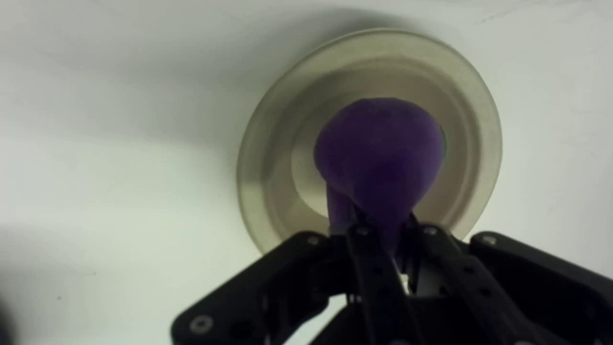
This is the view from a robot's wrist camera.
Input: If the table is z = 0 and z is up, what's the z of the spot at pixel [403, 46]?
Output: 3.3 cm
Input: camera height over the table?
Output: 20.8 cm
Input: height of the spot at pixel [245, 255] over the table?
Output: 0.0 cm
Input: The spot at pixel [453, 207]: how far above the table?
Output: 3.1 cm
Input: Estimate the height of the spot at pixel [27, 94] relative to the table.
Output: 0.0 cm
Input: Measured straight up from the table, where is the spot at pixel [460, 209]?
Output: 3.4 cm
